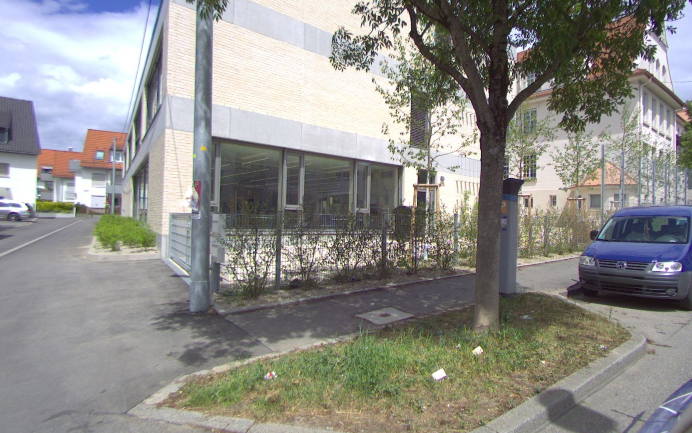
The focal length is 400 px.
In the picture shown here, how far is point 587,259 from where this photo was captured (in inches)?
300

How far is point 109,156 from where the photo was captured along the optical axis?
51256 mm

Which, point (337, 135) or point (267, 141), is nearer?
point (267, 141)

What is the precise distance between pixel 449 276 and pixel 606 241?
3095 millimetres

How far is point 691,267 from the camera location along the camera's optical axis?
6450 mm

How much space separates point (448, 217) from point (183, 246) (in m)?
6.36

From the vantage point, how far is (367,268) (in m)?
8.25

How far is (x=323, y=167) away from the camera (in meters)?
19.6

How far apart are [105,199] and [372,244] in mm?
53129

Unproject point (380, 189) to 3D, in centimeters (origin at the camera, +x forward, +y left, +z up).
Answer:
(1916, -168, 126)

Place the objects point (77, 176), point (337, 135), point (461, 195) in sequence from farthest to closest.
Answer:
point (77, 176) → point (461, 195) → point (337, 135)

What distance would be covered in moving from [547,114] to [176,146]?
33864 mm

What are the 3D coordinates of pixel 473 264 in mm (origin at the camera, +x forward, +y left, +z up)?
(9718, -3138, -1120)

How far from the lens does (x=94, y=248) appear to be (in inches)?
489

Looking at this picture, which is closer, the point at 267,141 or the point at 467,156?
the point at 267,141

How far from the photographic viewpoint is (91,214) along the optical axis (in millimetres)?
47342

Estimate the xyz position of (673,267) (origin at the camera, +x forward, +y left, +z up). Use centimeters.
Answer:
(650, -544, -82)

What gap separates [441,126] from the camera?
1044 cm

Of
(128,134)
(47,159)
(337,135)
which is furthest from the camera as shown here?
(47,159)

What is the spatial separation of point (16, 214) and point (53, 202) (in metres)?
34.5

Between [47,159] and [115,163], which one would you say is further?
[47,159]

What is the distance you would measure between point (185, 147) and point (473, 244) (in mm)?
8574

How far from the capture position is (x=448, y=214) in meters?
8.68
